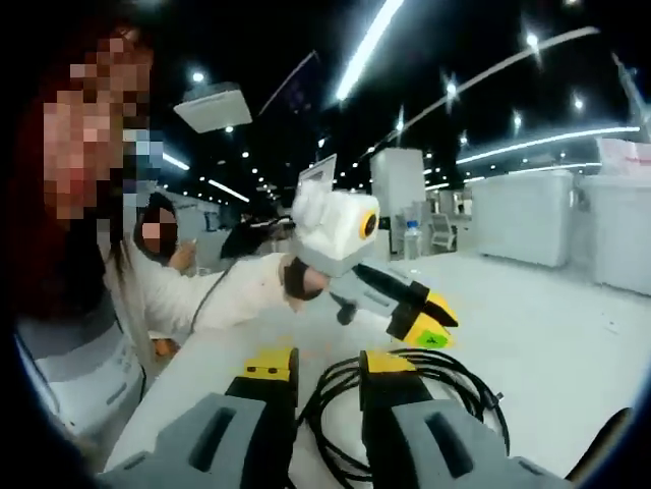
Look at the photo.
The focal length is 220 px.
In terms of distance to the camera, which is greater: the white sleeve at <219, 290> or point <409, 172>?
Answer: point <409, 172>
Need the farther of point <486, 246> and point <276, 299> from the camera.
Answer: point <486, 246>
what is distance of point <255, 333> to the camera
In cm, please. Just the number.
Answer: 29.4
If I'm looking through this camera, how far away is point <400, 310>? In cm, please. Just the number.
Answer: 18.0
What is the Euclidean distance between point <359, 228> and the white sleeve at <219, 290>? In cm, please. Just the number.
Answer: 25.4
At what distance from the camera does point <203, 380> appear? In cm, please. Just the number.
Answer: 17.1
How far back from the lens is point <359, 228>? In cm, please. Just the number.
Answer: 19.1
